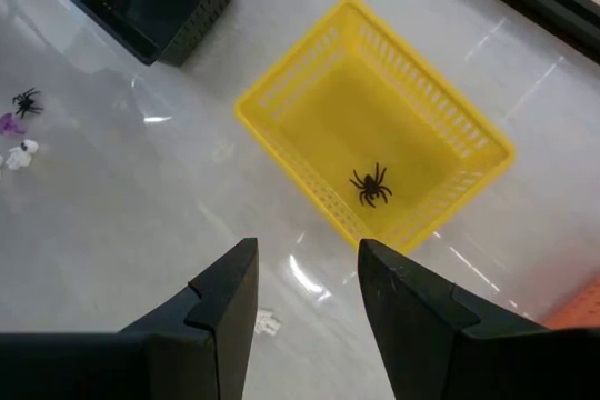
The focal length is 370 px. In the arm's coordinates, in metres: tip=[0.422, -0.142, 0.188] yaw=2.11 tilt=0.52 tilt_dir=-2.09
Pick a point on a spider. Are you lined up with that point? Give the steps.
Spider: at (371, 185)
Spot straight below the gripper: (363, 244)
Gap right in the picture ≈ 0.008 m
Gap up in the picture ≈ 0.046 m
Picture right, in the arm's axes = (cos(yaw), sin(yaw)) = (cos(2.11), sin(2.11)) = (-0.513, 0.858)
Picture up, in the arm's axes = (-sin(yaw), cos(yaw)) = (-0.858, -0.513)
Move = gap right * picture right + gap up * picture up = 0.008 * (-0.513, 0.858) + 0.046 * (-0.858, -0.513) = (-0.044, -0.017) m
New position = tip + move = (0.422, -0.142) + (-0.044, -0.017) = (0.378, -0.159) m
Distance to move = sqrt((-0.044)^2 + (-0.017)^2) = 0.047 m
Lined up (within 0.02 m)? 0.047 >= 0.02, so no
